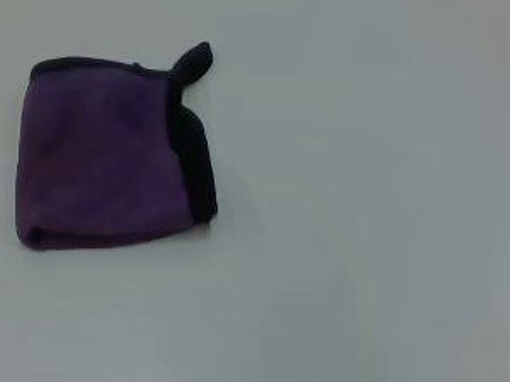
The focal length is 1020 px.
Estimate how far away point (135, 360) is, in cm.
52.7
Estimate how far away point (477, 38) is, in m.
0.652
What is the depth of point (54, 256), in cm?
56.1
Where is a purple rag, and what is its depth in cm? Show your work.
Location: (113, 152)
Edges: (18, 149), (207, 143)
Size in pixels = √((207 − 18)² + (149 − 143)²) = 189 px
Actual size ≈ 10.8 cm
Depth = focal length × actual size / size in pixels = 1020 × 10.8 / 189 = 58.3 cm
